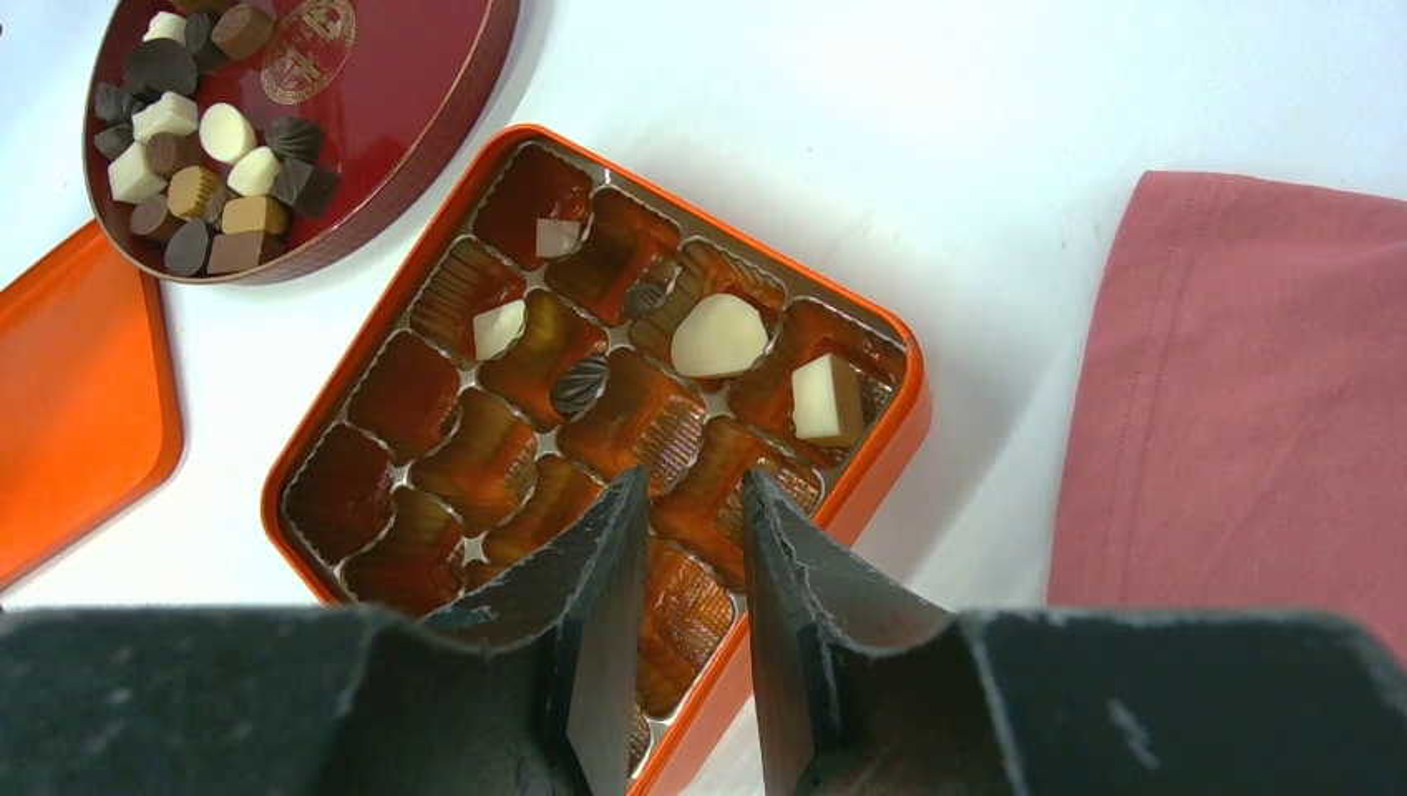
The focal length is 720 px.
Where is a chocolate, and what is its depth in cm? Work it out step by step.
Pixel: (306, 183)
Edges: (279, 174), (329, 199)
Size in the image = √((329 - 279)² + (199 - 174)²) = 56 px
True size ≈ 2.7 cm
Distance from the camera = focal length · true size / size in the image = 720 · 2.7 / 56 = 34.7 cm
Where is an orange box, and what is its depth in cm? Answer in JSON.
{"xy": [417, 488], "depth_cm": 26.2}
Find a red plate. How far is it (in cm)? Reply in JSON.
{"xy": [379, 67], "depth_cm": 37.9}
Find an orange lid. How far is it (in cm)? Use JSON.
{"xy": [90, 413], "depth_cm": 39.7}
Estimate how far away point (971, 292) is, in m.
0.250
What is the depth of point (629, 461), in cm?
26.9
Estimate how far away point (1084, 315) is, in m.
0.235
